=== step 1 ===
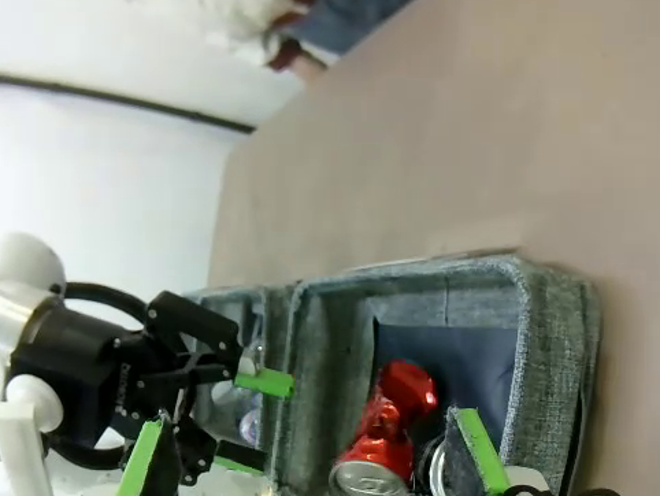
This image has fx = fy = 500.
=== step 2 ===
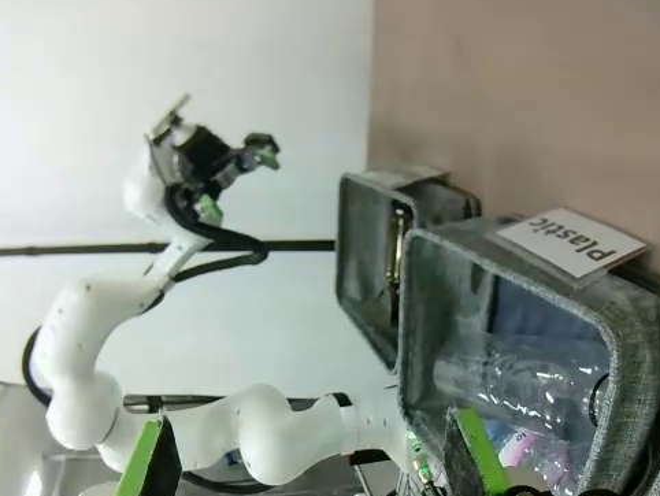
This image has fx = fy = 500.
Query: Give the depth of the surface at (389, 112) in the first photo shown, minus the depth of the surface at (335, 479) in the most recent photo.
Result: -321 centimeters.
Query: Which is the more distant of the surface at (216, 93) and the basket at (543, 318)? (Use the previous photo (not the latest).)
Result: The surface at (216, 93).
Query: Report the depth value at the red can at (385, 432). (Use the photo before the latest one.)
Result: 35 centimeters.
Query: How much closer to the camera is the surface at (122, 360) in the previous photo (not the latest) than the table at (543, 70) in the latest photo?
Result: 13 centimeters.
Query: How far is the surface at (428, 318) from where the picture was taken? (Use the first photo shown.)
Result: 41 centimeters.
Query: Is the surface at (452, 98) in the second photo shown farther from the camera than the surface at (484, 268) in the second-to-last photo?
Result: Yes.
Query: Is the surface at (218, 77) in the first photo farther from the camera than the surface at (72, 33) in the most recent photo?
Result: Yes.
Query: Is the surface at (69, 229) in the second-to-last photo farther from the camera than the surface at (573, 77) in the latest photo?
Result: Yes.
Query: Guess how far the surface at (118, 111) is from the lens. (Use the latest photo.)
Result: 105 centimeters.
